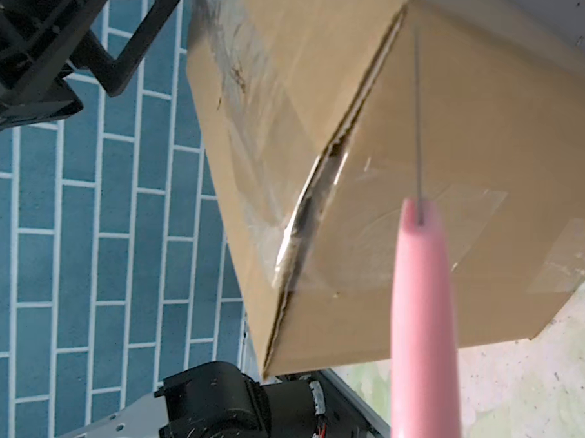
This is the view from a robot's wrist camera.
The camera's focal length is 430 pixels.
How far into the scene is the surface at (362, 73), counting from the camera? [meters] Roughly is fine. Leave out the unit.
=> 0.11
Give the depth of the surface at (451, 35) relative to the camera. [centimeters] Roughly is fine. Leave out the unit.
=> 10
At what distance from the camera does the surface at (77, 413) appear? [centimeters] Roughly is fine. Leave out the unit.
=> 72
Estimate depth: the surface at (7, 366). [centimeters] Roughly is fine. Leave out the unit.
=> 69
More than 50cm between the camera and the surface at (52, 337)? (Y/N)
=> Y
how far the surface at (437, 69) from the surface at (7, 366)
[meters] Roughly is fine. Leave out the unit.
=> 0.73
